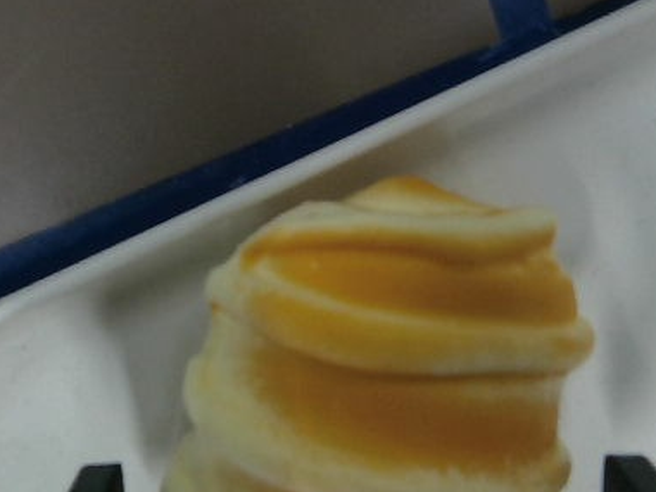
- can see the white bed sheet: 0.
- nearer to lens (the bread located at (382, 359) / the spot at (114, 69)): The bread located at (382, 359).
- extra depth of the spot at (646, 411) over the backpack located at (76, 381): Backpack not found.
